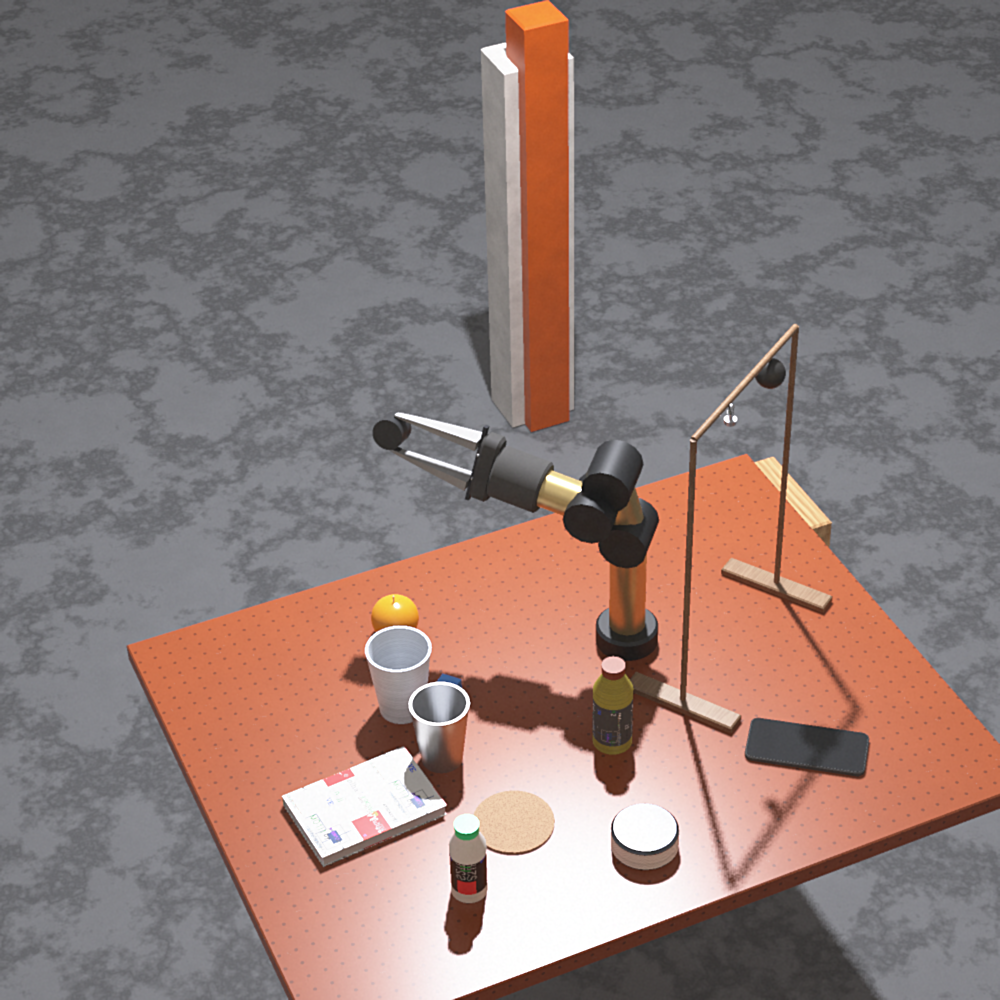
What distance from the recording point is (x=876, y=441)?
4.64 m

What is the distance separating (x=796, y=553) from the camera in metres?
3.22

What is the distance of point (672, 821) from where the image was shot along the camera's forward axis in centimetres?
278.4

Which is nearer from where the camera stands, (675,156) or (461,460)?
(461,460)

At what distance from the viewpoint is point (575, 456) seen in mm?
4626

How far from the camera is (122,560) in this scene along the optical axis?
14.456 ft

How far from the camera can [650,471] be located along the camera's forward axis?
15.036 ft

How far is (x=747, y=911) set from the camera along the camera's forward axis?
12.117 ft

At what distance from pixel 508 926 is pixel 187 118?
3.46m

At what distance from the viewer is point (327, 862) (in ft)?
9.14

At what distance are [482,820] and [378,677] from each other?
0.24 metres

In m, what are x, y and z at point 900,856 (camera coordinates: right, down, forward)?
(0.674, 0.600, 3.777)

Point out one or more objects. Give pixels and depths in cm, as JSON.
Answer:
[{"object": "coaster", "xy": [515, 822], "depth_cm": 283.0}, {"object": "ball", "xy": [772, 374], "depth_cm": 283.0}]

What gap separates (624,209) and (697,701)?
2.56m

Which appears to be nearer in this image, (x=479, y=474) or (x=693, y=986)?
(x=479, y=474)

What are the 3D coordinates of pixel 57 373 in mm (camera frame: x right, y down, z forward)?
(-964, -275, 4889)

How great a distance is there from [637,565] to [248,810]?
23.41 inches
